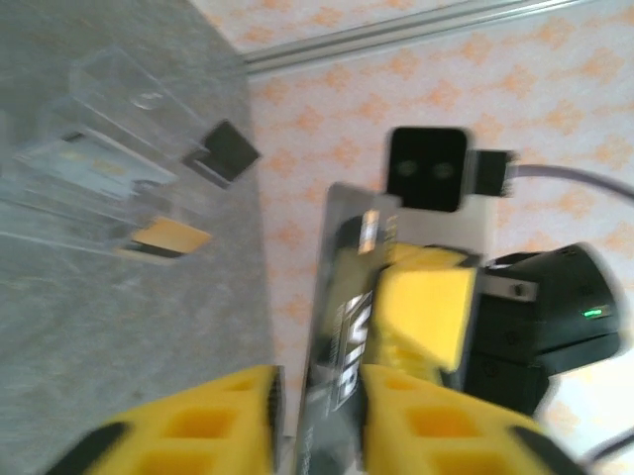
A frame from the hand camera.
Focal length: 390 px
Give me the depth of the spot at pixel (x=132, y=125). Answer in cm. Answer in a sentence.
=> The camera is separated from the spot at pixel (x=132, y=125) by 29.7cm.
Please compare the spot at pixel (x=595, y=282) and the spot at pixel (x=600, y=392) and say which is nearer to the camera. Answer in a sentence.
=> Of the spot at pixel (x=595, y=282) and the spot at pixel (x=600, y=392), nearest the camera position is the spot at pixel (x=595, y=282).
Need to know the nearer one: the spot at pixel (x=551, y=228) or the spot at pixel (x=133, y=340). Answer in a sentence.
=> Comparing the spot at pixel (x=551, y=228) and the spot at pixel (x=133, y=340), the smaller distance from the camera belongs to the spot at pixel (x=133, y=340).
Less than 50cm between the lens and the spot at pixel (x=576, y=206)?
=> nope
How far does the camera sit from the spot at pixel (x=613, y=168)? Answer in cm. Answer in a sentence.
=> Along the camera's viewing axis, the spot at pixel (x=613, y=168) is 61.4cm out.
